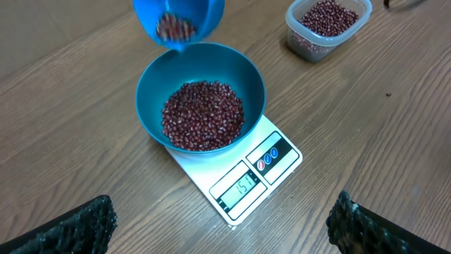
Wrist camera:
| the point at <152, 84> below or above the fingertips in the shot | above |
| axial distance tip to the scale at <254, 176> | 0.199 m |
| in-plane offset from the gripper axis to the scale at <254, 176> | right: 0.041 m, down: 0.139 m |
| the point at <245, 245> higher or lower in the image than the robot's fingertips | lower |
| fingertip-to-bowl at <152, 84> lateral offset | left: 0.104 m |
